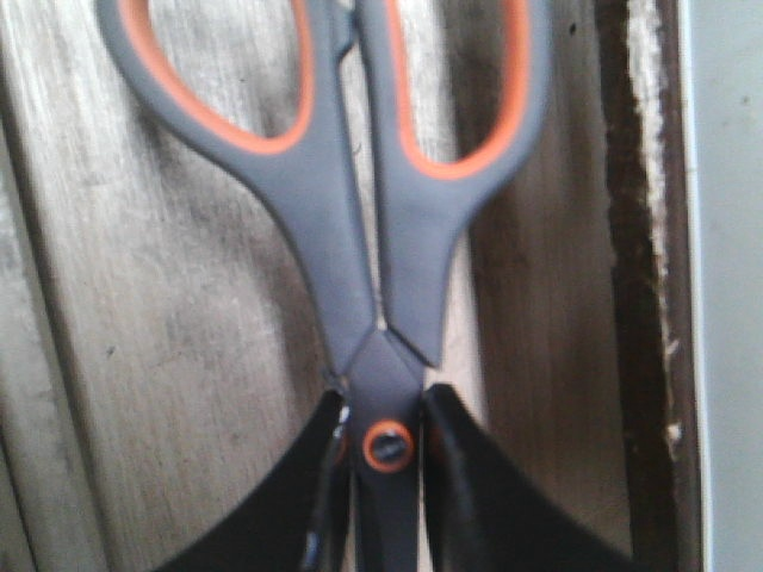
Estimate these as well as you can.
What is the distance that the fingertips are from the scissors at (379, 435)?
1.2 cm
